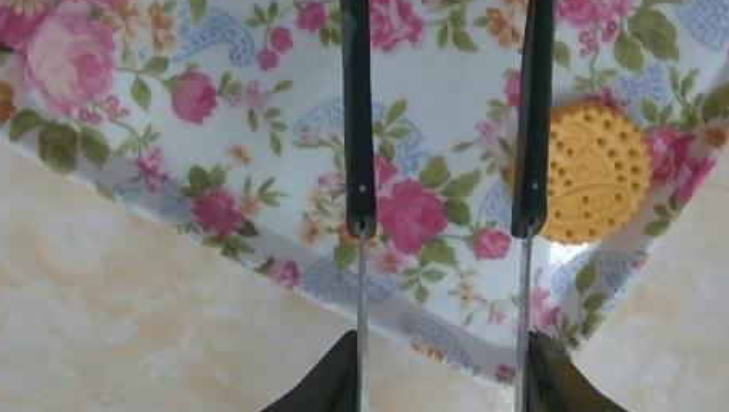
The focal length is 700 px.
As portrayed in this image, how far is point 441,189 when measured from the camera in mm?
237

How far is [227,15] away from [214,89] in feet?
0.075

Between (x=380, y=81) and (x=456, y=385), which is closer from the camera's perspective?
(x=380, y=81)

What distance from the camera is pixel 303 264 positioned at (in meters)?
0.238

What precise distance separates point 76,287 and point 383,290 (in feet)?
0.345

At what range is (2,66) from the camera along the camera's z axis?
22.0 cm

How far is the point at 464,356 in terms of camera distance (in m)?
0.244

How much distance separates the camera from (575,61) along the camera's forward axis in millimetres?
225

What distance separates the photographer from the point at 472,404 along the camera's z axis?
0.873 ft

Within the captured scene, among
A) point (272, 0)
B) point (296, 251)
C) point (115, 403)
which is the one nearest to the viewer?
point (272, 0)

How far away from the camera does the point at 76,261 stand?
24.7 centimetres

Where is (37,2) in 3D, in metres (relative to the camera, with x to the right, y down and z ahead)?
(-0.094, -0.058, 0.218)

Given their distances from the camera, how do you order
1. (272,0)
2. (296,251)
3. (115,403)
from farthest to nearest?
(115,403) → (296,251) → (272,0)

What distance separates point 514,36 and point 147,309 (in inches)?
6.15

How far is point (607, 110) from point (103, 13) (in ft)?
0.517

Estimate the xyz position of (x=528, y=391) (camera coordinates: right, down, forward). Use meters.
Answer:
(0.031, 0.035, 0.127)

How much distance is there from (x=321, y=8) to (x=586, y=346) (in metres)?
0.156

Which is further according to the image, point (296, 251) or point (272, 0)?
point (296, 251)

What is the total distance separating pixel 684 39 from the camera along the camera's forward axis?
0.225 metres

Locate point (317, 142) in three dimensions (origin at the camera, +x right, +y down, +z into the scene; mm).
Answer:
(-14, -20, 233)

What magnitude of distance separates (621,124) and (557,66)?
0.028 metres

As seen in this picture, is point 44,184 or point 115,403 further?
point 115,403

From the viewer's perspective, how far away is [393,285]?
247 mm
